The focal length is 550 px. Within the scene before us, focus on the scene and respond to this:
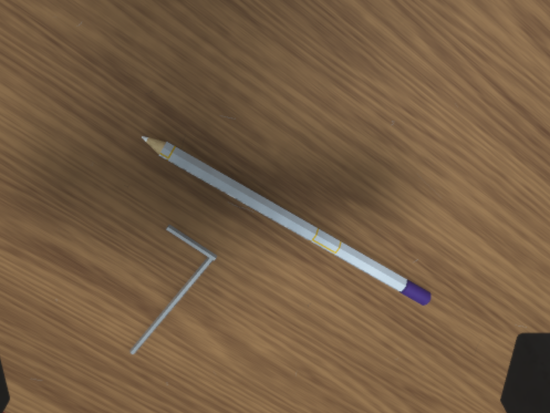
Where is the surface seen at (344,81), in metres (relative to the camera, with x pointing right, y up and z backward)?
(0.027, 0.049, -0.215)

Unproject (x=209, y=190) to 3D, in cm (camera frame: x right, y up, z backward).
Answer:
(-2.8, 0.7, -23.5)

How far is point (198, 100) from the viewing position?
21.8 centimetres

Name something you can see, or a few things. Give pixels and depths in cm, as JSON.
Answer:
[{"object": "pencil", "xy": [288, 219], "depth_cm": 23.3}, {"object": "hex key", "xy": [182, 290], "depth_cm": 25.4}]

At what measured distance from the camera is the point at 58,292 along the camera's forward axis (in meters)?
0.26

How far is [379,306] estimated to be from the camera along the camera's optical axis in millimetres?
260

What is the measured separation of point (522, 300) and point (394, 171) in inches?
3.66

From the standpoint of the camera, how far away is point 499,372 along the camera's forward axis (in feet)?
0.91

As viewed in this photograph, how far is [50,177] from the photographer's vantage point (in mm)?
233

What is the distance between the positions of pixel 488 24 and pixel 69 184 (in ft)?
0.59

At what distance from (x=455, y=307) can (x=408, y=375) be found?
0.149ft

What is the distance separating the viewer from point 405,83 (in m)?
0.21

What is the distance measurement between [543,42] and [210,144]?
0.14m

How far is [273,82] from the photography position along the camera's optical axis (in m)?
0.21

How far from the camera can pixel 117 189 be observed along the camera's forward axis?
0.771 feet
